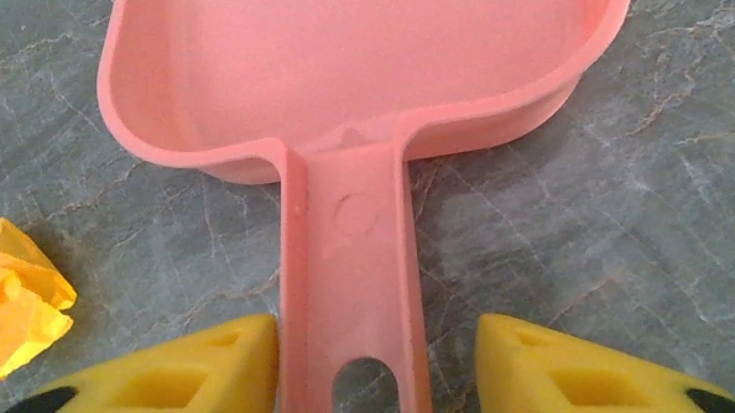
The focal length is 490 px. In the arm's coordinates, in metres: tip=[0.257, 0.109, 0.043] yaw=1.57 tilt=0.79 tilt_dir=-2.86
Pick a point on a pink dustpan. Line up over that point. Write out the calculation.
Pink dustpan: pixel (324, 25)
Going straight down, the gripper lands at: (379, 338)
Offset right in the picture: about -0.025 m
Offset up in the picture: about 0.089 m
Picture right, in the arm's axes = (cos(yaw), sin(yaw)) = (cos(1.57), sin(1.57)) = (0.001, 1.000)
Picture up, in the arm's axes = (-sin(yaw), cos(yaw)) = (-1.000, 0.001)
Move = offset right * picture right + offset up * picture up = -0.025 * (0.001, 1.000) + 0.089 * (-1.000, 0.001) = (-0.089, -0.025) m
Goal = tip + move = (0.257, 0.109) + (-0.089, -0.025) = (0.168, 0.084) m
Distance to move = sqrt((-0.089)^2 + (-0.025)^2) = 0.092 m
Lined up already (within 0.02 m)? 0.092 >= 0.02, so no
